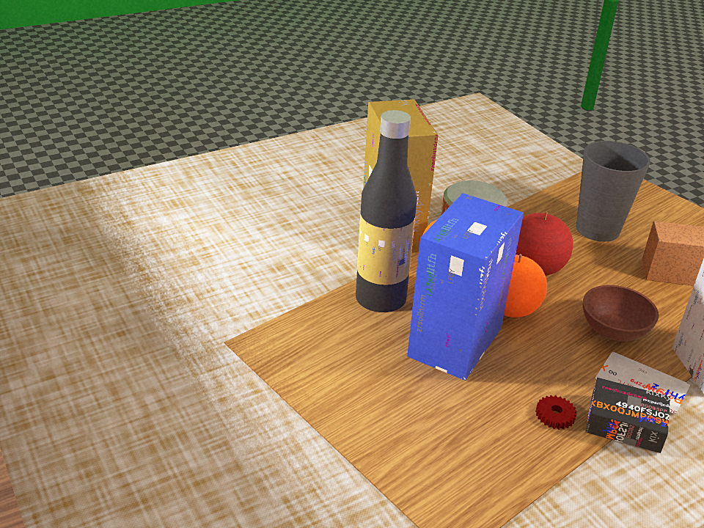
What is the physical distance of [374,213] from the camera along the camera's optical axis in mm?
887

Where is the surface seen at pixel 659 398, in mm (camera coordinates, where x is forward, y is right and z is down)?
(828, 303, 133)

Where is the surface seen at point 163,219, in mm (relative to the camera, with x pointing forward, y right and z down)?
(1099, -246, -58)

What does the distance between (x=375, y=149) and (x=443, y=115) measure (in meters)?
0.402

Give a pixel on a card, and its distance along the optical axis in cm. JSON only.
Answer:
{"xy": [644, 378], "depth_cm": 88.9}

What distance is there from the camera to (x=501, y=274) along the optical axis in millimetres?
861

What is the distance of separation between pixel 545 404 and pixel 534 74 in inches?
119.30

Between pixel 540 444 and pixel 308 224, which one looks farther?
pixel 308 224

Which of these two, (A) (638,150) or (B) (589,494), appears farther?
(A) (638,150)

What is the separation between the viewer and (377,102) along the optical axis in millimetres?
1027

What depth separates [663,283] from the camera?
1.030 m

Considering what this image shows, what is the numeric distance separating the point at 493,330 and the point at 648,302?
18.6 cm

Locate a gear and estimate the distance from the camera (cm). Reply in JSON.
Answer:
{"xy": [553, 417], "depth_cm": 82.7}

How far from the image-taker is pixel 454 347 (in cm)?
85.9

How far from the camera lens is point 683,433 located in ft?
2.730

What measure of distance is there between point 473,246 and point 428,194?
22.4 cm

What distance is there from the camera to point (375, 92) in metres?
3.424

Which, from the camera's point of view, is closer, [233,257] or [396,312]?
[396,312]

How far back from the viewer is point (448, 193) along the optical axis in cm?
111.2
